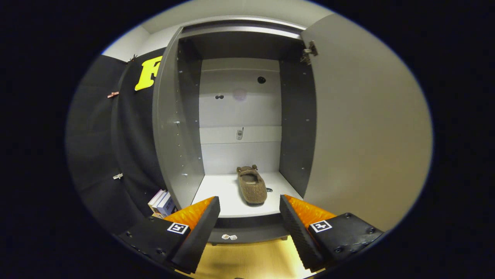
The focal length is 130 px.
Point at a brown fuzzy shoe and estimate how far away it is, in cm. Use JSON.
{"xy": [251, 186], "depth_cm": 32.4}
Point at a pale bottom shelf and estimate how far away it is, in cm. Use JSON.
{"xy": [226, 193], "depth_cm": 37.9}
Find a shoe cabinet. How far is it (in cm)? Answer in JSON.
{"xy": [176, 128], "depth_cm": 27.4}
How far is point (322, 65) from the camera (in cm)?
20.0
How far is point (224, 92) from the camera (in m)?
0.47
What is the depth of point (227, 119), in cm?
49.3
